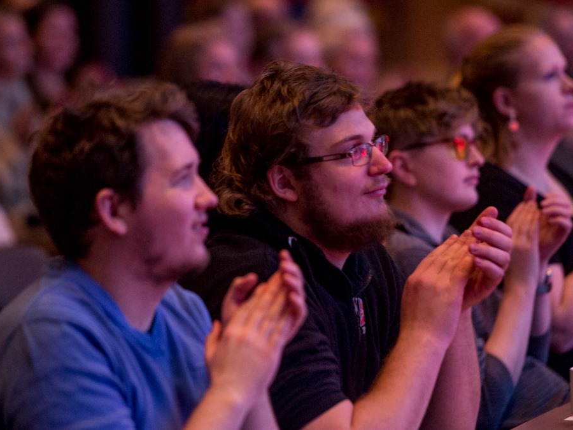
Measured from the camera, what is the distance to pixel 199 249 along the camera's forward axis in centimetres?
317

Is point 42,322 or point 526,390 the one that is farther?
point 526,390

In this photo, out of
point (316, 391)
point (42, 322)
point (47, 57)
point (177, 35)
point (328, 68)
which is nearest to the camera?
point (42, 322)

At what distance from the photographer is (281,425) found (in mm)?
3550

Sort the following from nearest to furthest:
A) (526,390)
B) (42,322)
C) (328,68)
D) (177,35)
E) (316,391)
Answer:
(42,322)
(316,391)
(328,68)
(526,390)
(177,35)

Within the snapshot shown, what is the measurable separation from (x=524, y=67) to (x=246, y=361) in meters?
3.53

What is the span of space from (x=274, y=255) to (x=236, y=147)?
1.20ft

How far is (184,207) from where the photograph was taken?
314 centimetres

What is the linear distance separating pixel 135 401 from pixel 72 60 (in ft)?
32.7

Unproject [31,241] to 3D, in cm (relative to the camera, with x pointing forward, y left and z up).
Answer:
(916, 114, -12)

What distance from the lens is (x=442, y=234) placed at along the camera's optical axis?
18.2 ft

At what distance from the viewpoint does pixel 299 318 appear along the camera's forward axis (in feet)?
10.1

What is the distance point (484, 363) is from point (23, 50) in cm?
585

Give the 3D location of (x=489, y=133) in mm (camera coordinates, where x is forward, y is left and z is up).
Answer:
(6325, -629, 253)

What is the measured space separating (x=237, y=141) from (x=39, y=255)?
284 centimetres

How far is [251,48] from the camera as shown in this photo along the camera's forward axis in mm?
12655

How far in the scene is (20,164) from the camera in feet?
32.9

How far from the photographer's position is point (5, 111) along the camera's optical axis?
10.3 metres

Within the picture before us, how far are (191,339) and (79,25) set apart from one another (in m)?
11.8

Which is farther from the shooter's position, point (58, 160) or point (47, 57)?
point (47, 57)

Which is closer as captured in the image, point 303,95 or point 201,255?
point 201,255

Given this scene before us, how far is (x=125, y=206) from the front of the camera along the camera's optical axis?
10.2ft

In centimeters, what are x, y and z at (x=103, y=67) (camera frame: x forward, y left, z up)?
(1397, 125, 100)
